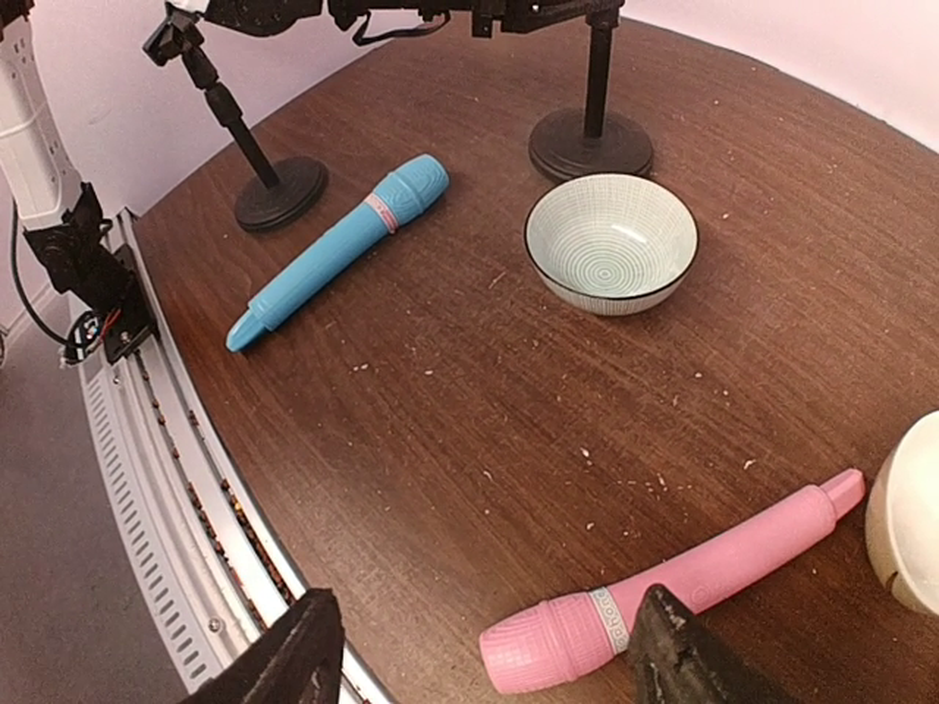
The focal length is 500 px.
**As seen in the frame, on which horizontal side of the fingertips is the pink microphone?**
Right

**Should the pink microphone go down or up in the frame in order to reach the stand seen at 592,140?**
Up

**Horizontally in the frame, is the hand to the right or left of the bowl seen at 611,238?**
Left

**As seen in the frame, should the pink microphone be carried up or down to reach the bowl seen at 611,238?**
Up

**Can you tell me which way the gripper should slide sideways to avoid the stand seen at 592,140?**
Left

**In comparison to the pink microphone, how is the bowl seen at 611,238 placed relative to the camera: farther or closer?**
Farther

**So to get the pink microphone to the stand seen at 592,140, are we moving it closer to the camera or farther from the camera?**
Farther

